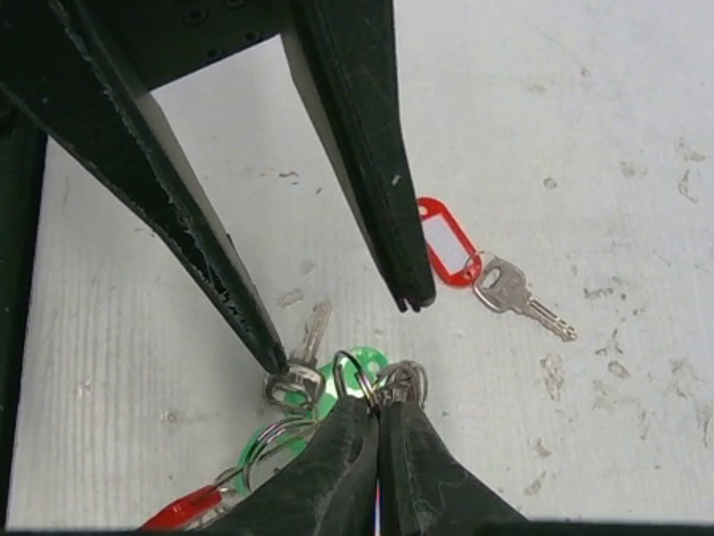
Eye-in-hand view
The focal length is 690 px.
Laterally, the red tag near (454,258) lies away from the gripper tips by 3.3 cm right.
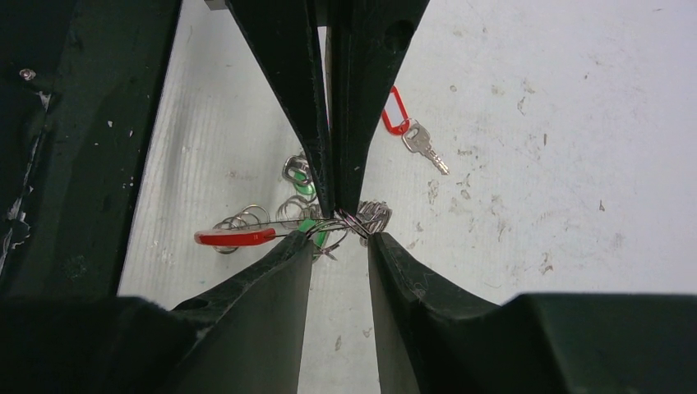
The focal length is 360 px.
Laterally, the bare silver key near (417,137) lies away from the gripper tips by 6.6 cm right.
